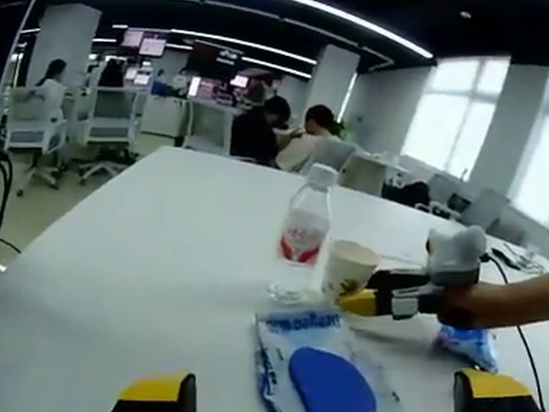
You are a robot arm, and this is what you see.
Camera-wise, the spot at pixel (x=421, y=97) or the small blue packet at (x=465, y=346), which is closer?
That would be the small blue packet at (x=465, y=346).
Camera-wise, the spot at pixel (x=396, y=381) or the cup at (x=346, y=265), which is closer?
That would be the spot at pixel (x=396, y=381).
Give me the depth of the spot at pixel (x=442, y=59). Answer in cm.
The spot at pixel (x=442, y=59) sits about 391.9 cm away.
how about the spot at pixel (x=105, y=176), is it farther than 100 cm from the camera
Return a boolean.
True
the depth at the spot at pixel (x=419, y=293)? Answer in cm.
Somewhere near 32.5 cm.
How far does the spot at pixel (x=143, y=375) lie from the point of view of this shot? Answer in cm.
The camera is 21.8 cm from the spot at pixel (x=143, y=375).
